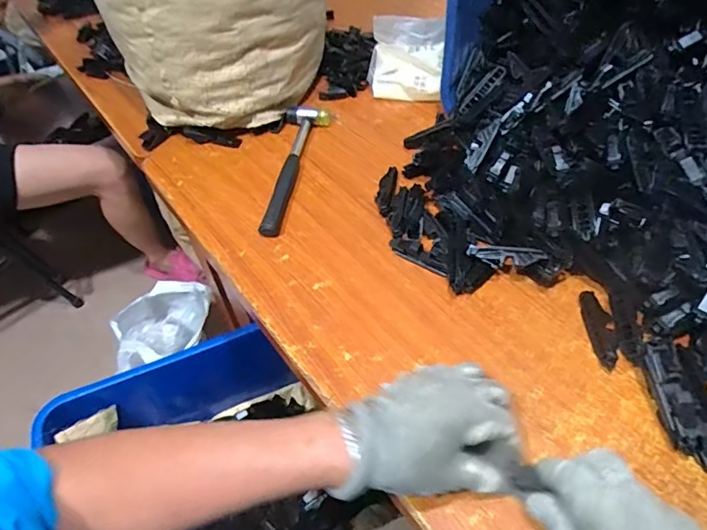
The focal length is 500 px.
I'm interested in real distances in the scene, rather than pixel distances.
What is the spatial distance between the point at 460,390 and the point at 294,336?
0.187 metres

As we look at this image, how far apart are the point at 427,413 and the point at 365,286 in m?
0.204

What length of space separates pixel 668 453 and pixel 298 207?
0.438 metres

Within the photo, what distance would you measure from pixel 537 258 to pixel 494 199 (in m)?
0.089

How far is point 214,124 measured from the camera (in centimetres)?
67.2

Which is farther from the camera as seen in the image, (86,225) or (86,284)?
(86,225)

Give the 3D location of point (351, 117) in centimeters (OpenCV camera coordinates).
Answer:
(-0.3, -21.6, 73.2)

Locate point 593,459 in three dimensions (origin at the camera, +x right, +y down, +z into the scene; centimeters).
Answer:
(16.4, 13.3, 34.4)

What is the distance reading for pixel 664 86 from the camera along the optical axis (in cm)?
48.7

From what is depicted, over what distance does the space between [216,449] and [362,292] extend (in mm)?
235

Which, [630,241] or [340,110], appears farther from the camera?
[340,110]

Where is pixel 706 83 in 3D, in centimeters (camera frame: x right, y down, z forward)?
(34.4, -17.8, 49.0)

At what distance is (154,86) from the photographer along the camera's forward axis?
66.8cm

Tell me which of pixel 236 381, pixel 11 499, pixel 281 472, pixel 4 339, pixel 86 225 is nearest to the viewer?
pixel 11 499

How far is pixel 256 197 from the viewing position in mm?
614

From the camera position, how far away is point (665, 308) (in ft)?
1.464

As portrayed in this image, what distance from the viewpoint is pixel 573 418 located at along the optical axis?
420mm

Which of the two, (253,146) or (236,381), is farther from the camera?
(236,381)

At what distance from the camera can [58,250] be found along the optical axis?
150.3 centimetres

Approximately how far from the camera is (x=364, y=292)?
0.518 meters

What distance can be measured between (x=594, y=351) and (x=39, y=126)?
1.281m

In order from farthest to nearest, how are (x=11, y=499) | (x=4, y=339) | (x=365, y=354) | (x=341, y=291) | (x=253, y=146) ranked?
1. (x=4, y=339)
2. (x=253, y=146)
3. (x=341, y=291)
4. (x=365, y=354)
5. (x=11, y=499)

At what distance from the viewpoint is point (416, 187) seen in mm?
605
